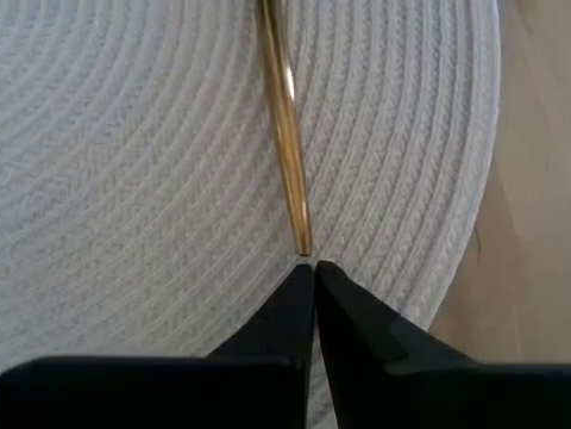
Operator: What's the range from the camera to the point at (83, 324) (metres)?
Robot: around 0.101 m
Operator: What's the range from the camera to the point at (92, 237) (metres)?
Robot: around 0.105 m
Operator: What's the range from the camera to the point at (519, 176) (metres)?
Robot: around 0.099 m
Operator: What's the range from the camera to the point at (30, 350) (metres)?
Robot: around 0.102 m
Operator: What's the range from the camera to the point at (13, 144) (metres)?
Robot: around 0.110 m
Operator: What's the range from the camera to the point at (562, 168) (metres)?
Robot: around 0.100 m
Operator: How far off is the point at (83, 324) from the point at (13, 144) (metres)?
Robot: around 0.056 m
